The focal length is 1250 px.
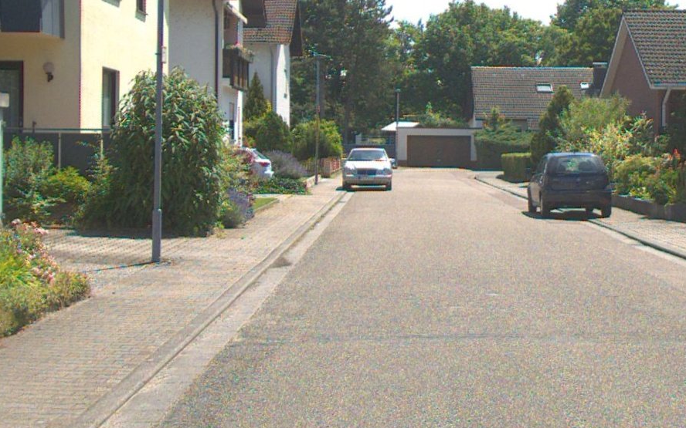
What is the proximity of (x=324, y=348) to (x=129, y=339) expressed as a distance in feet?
5.33

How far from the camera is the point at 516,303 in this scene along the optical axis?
484 inches

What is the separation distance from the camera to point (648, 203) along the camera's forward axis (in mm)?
28719

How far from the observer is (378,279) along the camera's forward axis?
47.8 ft

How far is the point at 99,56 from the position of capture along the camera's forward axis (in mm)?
25661

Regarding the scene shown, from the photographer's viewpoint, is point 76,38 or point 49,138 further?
point 76,38

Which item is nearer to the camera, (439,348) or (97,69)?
(439,348)

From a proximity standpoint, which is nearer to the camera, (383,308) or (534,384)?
(534,384)

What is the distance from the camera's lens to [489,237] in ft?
67.9

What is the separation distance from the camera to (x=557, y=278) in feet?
47.6

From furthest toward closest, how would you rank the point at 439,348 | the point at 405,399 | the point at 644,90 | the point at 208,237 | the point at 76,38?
the point at 644,90, the point at 76,38, the point at 208,237, the point at 439,348, the point at 405,399

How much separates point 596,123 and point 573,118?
0.98m

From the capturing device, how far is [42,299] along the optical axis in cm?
1102

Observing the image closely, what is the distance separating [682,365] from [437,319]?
2.90 m

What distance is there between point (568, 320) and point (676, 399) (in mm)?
3413

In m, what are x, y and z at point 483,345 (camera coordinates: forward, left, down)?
(9.56, -1.08, 0.96)

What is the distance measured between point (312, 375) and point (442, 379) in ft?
2.91

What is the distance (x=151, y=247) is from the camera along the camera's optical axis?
60.0ft

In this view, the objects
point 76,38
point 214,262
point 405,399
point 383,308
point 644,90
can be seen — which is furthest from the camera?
point 644,90

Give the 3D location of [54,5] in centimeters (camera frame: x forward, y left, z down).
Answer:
(2400, 545, -378)

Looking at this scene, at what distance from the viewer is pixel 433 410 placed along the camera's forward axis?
7.18 meters

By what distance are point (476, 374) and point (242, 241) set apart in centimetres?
1178

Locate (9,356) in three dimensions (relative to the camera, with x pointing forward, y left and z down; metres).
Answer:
(9.28, 2.39, 0.97)
